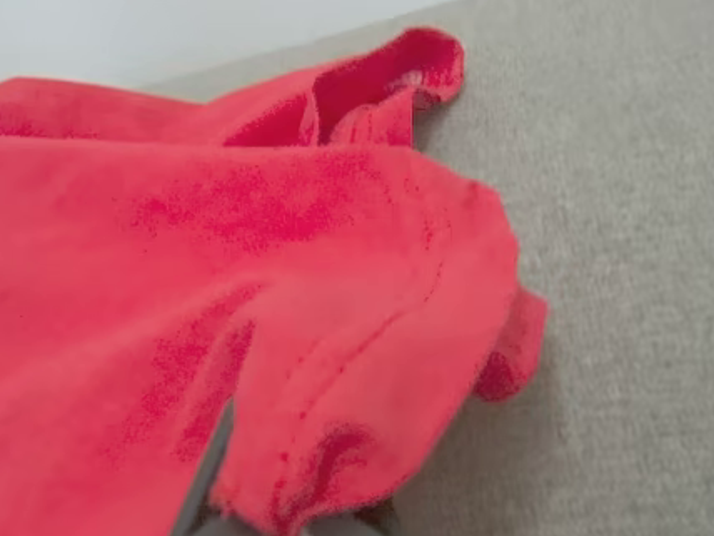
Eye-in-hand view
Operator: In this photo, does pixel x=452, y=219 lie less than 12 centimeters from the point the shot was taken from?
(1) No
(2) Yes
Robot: 1
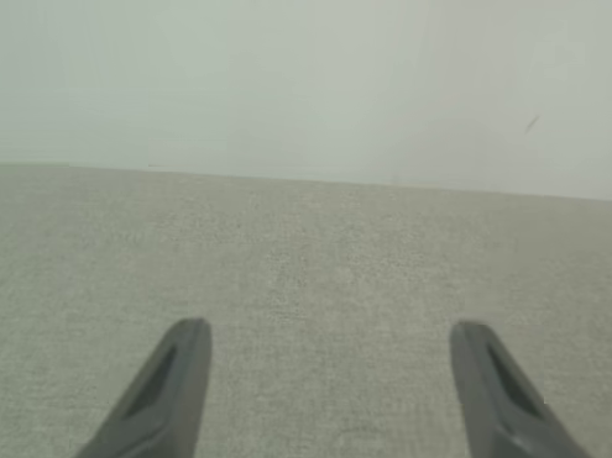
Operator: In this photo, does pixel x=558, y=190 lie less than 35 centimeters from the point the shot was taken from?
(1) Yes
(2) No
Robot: 2
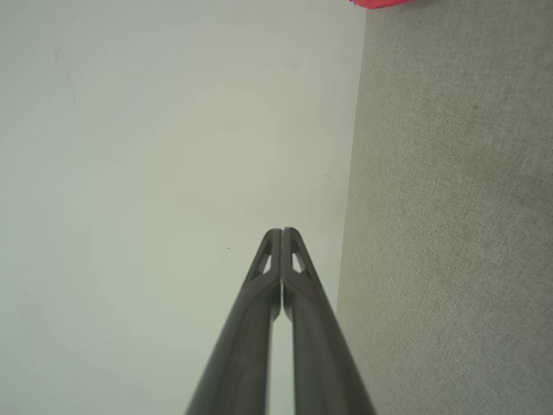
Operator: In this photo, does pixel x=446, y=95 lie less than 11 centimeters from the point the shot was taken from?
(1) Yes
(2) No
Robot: 2
